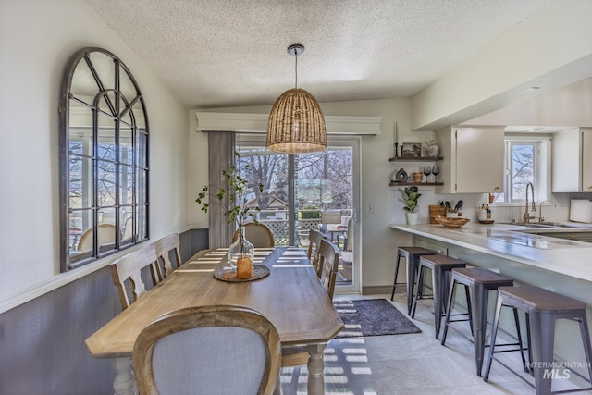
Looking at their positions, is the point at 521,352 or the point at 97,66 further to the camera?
the point at 521,352

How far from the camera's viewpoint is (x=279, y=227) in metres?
3.54

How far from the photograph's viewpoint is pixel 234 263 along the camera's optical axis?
7.02 ft

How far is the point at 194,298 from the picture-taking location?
1444 mm

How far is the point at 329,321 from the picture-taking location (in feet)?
3.86

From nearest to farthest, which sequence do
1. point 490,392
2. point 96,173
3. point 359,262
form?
point 96,173 < point 490,392 < point 359,262

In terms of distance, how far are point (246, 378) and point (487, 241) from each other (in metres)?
2.31

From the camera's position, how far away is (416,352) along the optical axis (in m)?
2.28

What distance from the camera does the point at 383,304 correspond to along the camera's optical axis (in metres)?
3.22

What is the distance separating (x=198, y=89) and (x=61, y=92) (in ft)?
5.35

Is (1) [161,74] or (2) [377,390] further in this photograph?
(1) [161,74]

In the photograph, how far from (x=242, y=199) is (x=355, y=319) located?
1.84m

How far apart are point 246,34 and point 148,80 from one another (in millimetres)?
970

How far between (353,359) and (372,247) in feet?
5.34

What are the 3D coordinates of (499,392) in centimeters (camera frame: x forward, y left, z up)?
(182, -132, -127)

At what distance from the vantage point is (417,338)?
250 cm

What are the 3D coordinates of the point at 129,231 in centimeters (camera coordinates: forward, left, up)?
(194, 116, -24)

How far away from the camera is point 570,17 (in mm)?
1628

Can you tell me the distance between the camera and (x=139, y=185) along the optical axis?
2.09 meters

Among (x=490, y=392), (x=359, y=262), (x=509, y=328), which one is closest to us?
(x=490, y=392)

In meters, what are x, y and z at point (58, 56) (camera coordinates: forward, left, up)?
(1.31, 1.11, 0.66)

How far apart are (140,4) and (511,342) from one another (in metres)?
3.51
